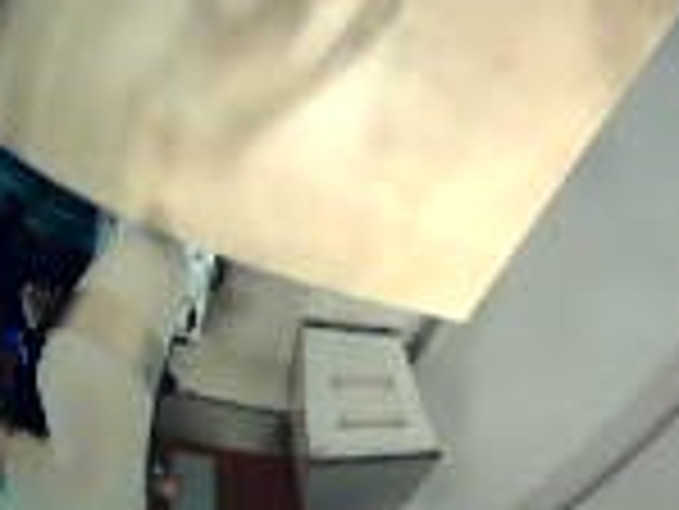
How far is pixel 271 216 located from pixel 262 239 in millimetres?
24

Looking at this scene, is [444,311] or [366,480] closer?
[444,311]

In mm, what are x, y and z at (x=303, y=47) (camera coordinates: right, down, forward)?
(-39, -146, 242)

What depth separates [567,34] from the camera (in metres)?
0.21

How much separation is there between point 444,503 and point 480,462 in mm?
294

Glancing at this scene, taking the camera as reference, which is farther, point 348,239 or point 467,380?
point 467,380

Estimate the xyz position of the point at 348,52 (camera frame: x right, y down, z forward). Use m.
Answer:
(-0.005, -0.147, 0.242)

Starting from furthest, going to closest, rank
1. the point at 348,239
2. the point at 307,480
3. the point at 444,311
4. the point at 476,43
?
1. the point at 307,480
2. the point at 444,311
3. the point at 348,239
4. the point at 476,43

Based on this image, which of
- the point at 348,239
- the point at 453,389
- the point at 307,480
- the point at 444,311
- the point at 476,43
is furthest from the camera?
the point at 453,389

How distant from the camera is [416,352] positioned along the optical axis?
144.5 cm

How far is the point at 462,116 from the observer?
0.866 feet

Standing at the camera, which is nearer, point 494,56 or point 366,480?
point 494,56

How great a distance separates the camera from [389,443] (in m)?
1.02

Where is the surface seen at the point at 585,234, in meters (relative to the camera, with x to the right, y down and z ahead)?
(0.602, -0.046, 0.705)

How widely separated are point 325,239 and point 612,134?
2.734ft

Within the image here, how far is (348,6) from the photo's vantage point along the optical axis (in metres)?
0.22

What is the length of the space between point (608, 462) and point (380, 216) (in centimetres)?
73.9

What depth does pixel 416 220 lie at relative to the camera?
0.32 metres

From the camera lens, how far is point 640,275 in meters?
0.53

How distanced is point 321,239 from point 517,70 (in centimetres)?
22.9

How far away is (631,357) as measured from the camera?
1.715ft

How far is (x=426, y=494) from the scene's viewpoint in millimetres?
1190

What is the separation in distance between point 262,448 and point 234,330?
659 mm
